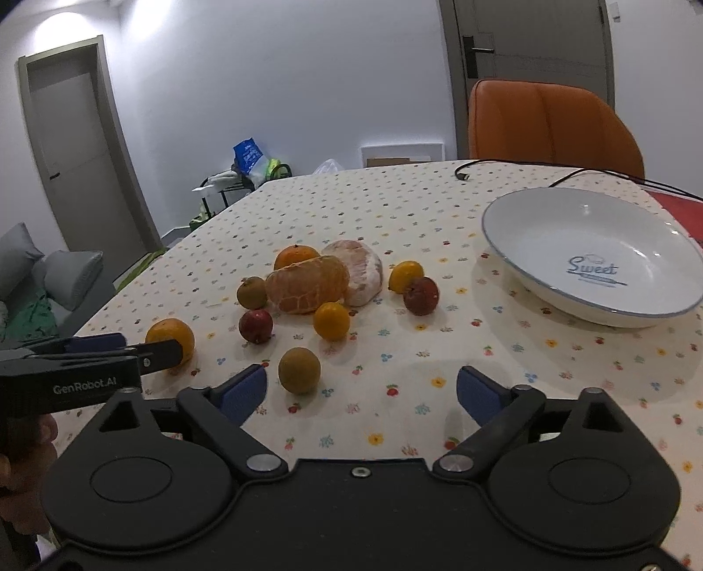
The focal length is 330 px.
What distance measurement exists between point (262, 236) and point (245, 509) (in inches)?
14.92

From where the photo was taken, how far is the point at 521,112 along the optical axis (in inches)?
22.01

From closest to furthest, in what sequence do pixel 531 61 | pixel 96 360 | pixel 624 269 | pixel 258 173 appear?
1. pixel 96 360
2. pixel 624 269
3. pixel 531 61
4. pixel 258 173

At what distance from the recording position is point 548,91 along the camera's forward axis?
0.567 m

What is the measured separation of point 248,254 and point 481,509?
35.7cm

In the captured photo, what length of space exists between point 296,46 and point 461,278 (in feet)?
6.073

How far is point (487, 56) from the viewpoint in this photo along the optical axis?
1220mm

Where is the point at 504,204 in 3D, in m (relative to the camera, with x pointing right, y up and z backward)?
(0.133, 0.080, -0.278)

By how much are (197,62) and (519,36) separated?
1.944m

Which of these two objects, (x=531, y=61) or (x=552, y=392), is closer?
(x=552, y=392)

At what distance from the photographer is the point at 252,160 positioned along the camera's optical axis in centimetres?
178.9

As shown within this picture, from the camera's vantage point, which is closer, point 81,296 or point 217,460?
point 217,460

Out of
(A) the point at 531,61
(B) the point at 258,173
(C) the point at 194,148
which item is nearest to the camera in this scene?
(A) the point at 531,61

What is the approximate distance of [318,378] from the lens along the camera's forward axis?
185mm

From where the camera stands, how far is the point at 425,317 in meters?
0.224

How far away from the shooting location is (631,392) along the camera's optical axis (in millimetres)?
137

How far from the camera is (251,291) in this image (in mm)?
255

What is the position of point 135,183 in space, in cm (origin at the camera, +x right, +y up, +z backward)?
(-185.6, 88.2, -211.9)

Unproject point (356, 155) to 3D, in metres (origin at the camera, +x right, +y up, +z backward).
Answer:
(-0.026, 0.768, -1.759)

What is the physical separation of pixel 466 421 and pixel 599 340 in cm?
11.2

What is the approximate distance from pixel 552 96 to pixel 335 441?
805 millimetres

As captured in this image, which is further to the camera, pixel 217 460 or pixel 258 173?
pixel 258 173

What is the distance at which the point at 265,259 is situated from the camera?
1.110 ft
